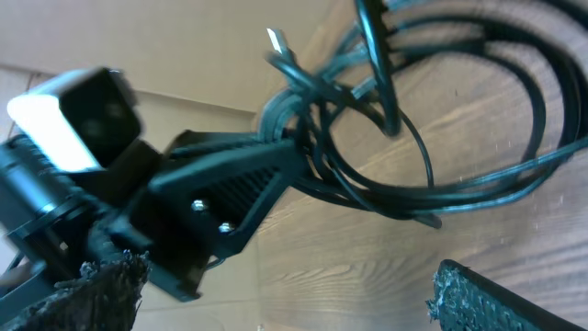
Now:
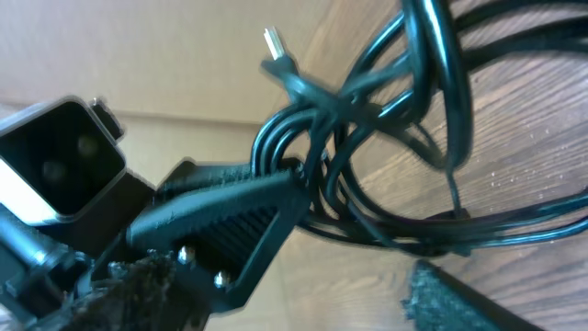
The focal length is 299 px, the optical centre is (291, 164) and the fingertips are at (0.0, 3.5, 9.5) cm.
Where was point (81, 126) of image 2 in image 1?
[108, 91]
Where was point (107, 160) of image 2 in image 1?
[126, 123]
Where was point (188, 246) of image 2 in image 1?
[201, 199]
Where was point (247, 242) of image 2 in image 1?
[250, 196]
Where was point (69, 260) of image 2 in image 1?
[75, 211]
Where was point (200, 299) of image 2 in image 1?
[206, 243]
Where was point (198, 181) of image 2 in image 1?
[209, 147]
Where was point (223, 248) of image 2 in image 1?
[230, 201]
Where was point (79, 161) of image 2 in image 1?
[109, 122]
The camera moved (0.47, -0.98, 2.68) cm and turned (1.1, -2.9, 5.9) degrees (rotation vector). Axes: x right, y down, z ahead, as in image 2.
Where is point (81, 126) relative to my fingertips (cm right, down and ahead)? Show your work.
Same point in image 1: (108, 91)
Lens distortion: small
With the camera's turn undone = (108, 91) rotated by (-1.1, 2.9, -5.9) degrees = (123, 117)
Parallax in x = 123 - 81 = 42 px
Pixels from centre = 123 - 291 = -168 px
Depth = (focal length · move right - pixels from centre · move ahead) / parallax = (299 · 0.47 - (-168) · 2.68) / 42 = (140.53 - (-450.24)) / 42 = 590.77 / 42 = 14.1 cm
Right of the camera = (x - centre x) · depth / focal length = (81 - 291) · 14.1 / 299 = -9.9 cm
Down from the camera = (y - centre y) · depth / focal length = (126 - 164) · 14.1 / 299 = -1.8 cm
From the fingertips = (right, down, depth) - fingertips = (-9.9, -1.8, 14.1) - (0.0, 3.5, 9.5) = (-9.9, -5.3, 4.6) cm
Between the fingers? no
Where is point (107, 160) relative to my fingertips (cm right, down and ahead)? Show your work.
Same point in image 1: (126, 123)
Lens distortion: small
With the camera's turn undone = (126, 123) rotated by (-1.1, 2.9, -5.9) degrees = (143, 146)
Parallax in x = 143 - 107 = 36 px
Pixels from centre = 143 - 291 = -148 px
Depth = (focal length · move right - pixels from centre · move ahead) / parallax = (299 · 0.47 - (-148) · 2.68) / 36 = (140.53 - (-396.64)) / 36 = 537.17 / 36 = 14.9 cm
Right of the camera = (x - centre x) · depth / focal length = (107 - 291) · 14.9 / 299 = -9.2 cm
Down from the camera = (y - centre y) · depth / focal length = (160 - 164) · 14.9 / 299 = -0.2 cm
From the fingertips = (right, down, depth) - fingertips = (-9.2, -0.2, 14.9) - (0.0, 3.5, 9.5) = (-9.2, -3.7, 5.4) cm
Between the fingers? no
